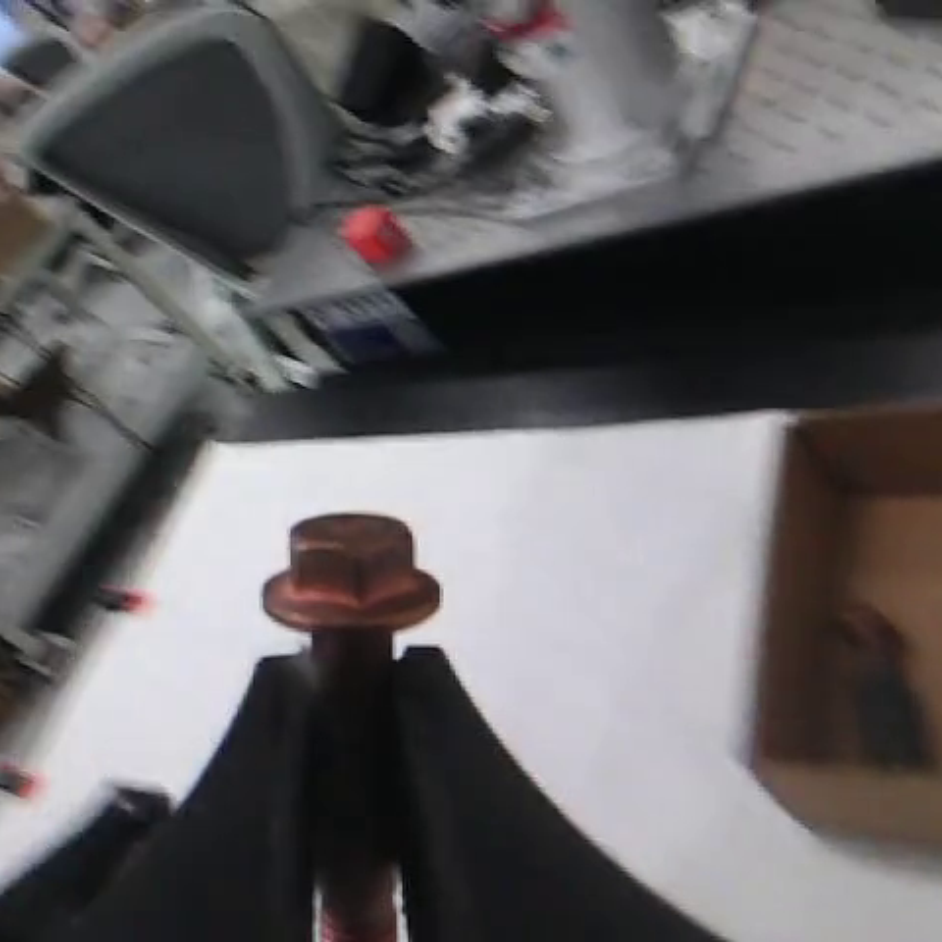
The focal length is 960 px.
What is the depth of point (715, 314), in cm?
56.9
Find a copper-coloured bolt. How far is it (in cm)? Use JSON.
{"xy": [354, 587], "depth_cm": 9.7}
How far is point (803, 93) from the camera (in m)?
0.511
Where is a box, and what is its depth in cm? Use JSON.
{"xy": [868, 515], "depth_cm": 41.8}
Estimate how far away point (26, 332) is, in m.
2.993
